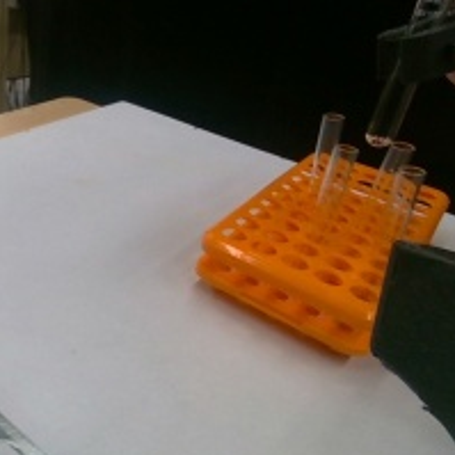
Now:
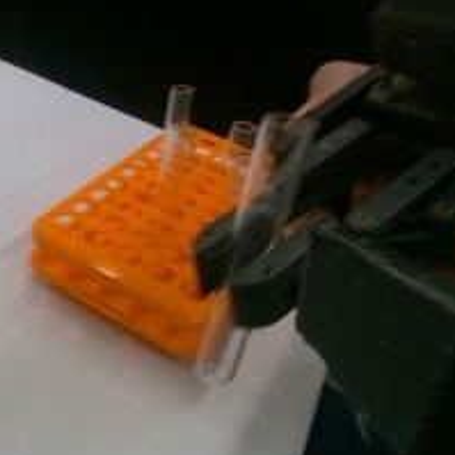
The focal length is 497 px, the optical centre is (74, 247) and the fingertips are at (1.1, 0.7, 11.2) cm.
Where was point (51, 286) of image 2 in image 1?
[218, 292]
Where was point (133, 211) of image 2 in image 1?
[292, 224]
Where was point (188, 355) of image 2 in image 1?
[358, 353]
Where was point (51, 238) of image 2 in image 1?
[221, 247]
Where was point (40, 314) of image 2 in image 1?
[207, 317]
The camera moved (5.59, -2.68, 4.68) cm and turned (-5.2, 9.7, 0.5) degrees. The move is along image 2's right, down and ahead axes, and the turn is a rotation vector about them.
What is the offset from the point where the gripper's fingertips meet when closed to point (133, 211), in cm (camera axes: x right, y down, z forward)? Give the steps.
Same point in image 1: (292, 224)
Lens distortion: small
Without the rotation = (292, 224) rotated by (5.2, -9.7, -0.5) degrees = (199, 180)
Parallax in x = 199 − 133 = 66 px
Pixels from centre = 199 − 74 = 125 px
Depth = (focal length × move right − pixels from centre × move ahead) / parallax = (497 × 5.59 − 125 × 4.68) / 66 = (2778.23 − 585) / 66 = 2193.23 / 66 = 33.2 cm
Right of the camera = (x − centre x) × depth / focal length = (133 − 74) × 33.2 / 497 = 3.9 cm
Down from the camera = (y − centre y) × depth / focal length = (211 − 247) × 33.2 / 497 = -2.4 cm
From the fingertips = (right, down, depth) − fingertips = (3.9, -2.4, 33.2) − (1.1, 0.7, 11.2) = (2.8, -3.1, 22.0) cm
Between the fingers? no
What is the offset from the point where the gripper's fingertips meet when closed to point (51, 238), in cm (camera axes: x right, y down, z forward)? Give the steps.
Same point in image 1: (221, 247)
Lens distortion: small
Without the rotation = (221, 247) rotated by (5.2, -9.7, -0.5) degrees = (133, 202)
Parallax in x = 133 − 51 = 82 px
Pixels from centre = 133 − 74 = 59 px
Depth = (focal length × move right − pixels from centre × move ahead) / parallax = (497 × 5.59 − 59 × 4.68) / 82 = (2778.23 − 276.12) / 82 = 2502.11 / 82 = 30.5 cm
Right of the camera = (x − centre x) × depth / focal length = (51 − 74) × 30.5 / 497 = -1.4 cm
Down from the camera = (y − centre y) × depth / focal length = (238 − 247) × 30.5 / 497 = -0.6 cm
From the fingertips = (right, down, depth) − fingertips = (-1.4, -0.6, 30.5) − (1.1, 0.7, 11.2) = (-2.5, -1.3, 19.3) cm
Between the fingers? no
